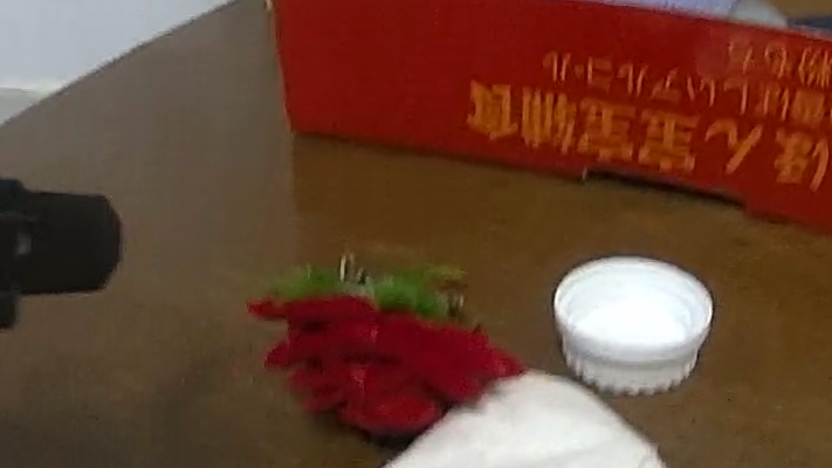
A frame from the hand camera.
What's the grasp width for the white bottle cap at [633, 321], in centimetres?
4.0 centimetres
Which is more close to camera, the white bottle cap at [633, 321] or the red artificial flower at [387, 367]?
the red artificial flower
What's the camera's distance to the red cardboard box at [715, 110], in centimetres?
27.9 centimetres
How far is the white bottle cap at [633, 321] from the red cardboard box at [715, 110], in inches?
3.8 inches
